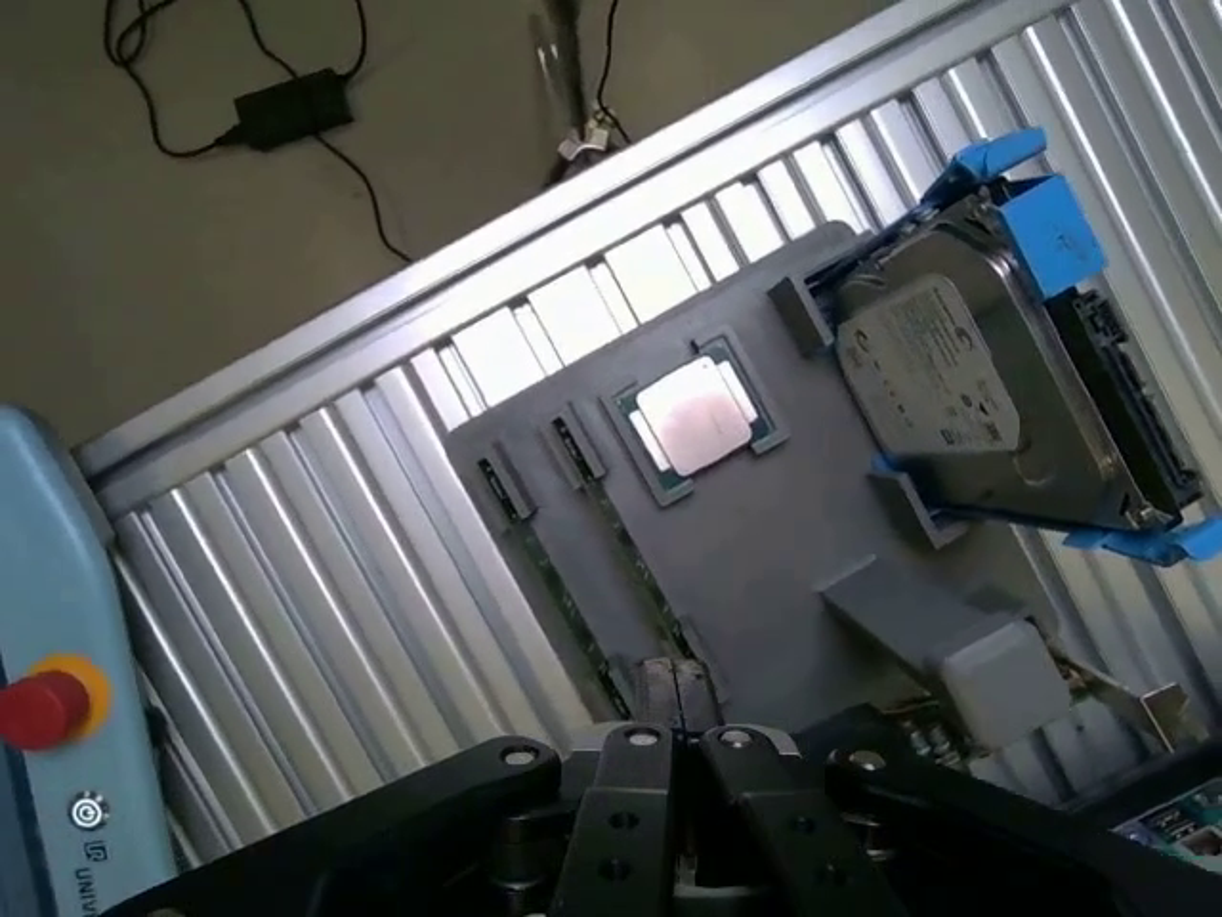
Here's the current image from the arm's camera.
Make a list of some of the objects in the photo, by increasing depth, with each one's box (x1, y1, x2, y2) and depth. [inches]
1. gray plastic block: [936, 621, 1073, 749], 7.9 in
2. gray plastic block: [823, 558, 1014, 686], 10.3 in
3. gray plastic block: [768, 224, 855, 359], 12.0 in
4. gray plastic block: [871, 470, 968, 550], 12.1 in
5. black power adapter: [220, 69, 353, 151], 46.5 in

